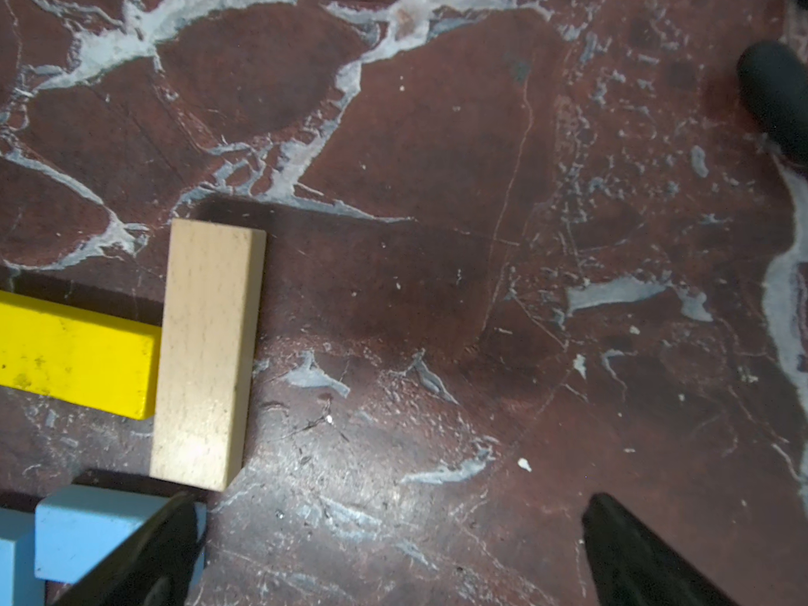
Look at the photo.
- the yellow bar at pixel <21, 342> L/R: left
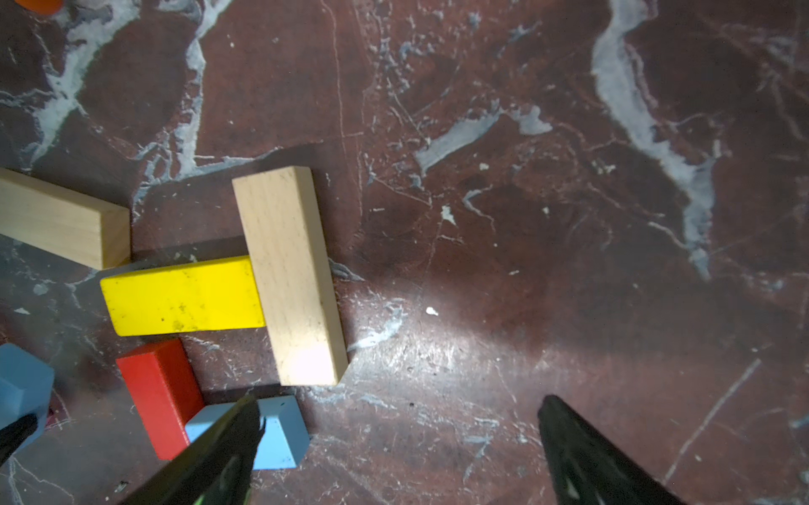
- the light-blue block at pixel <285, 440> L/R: left
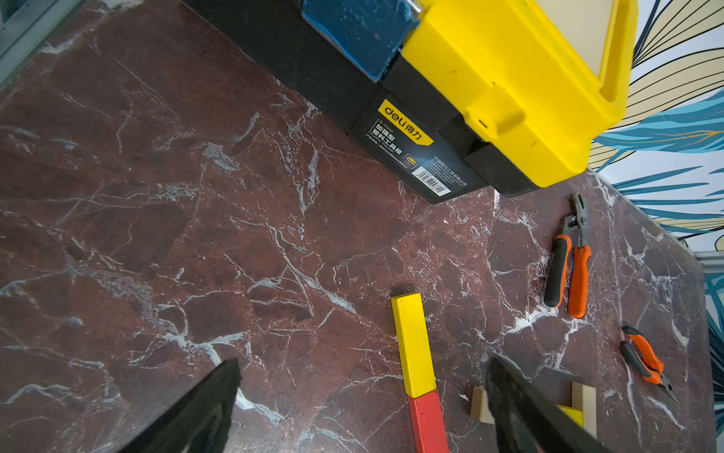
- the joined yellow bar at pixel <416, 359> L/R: right
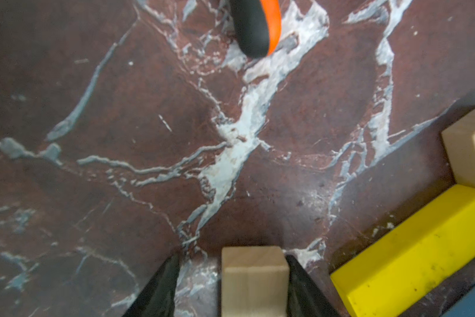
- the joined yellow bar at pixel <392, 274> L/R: right
